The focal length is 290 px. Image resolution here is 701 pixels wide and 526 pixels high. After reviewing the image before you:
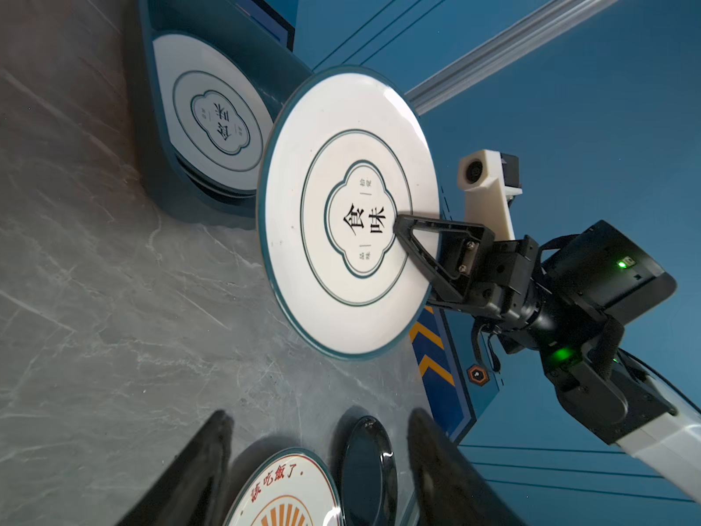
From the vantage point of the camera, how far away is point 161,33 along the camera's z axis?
286 mm

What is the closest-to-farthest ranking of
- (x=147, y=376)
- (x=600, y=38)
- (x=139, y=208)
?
1. (x=147, y=376)
2. (x=139, y=208)
3. (x=600, y=38)

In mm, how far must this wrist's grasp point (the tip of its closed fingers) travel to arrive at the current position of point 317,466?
294

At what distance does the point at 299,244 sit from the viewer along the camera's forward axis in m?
0.173

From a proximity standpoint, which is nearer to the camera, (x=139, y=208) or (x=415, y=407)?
(x=139, y=208)

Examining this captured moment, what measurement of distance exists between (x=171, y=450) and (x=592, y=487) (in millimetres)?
787

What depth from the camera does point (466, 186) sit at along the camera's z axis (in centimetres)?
29.2

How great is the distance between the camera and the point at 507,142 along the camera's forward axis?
25.91 inches

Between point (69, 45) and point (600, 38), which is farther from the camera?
point (600, 38)

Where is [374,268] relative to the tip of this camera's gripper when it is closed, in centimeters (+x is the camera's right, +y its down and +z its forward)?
(2.8, -4.5, 13.2)

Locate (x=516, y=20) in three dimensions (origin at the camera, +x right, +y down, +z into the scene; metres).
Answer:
(0.310, -0.429, 0.588)

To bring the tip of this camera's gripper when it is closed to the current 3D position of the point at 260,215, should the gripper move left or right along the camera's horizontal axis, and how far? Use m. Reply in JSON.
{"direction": "left", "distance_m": 0.035}

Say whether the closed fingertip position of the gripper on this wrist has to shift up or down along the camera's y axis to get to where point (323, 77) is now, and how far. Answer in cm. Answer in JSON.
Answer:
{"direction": "up", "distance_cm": 14.9}

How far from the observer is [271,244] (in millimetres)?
148

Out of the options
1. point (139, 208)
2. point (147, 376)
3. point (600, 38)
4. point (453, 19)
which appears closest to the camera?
point (147, 376)

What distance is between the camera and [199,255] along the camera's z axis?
28.5cm

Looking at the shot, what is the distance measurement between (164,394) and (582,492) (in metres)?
0.807

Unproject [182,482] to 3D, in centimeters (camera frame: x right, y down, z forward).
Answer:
(-3.6, 4.4, 6.0)

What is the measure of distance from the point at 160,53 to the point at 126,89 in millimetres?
52

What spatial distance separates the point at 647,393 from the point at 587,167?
0.473m

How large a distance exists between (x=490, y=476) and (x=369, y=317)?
719 millimetres

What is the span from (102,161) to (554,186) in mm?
734

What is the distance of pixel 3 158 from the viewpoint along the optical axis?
17.4 cm

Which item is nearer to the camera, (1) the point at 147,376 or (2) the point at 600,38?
(1) the point at 147,376

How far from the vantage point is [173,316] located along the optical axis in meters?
0.248

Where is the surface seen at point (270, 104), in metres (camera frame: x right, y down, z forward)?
(-0.125, -0.227, 0.438)

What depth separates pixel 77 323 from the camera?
18.9cm
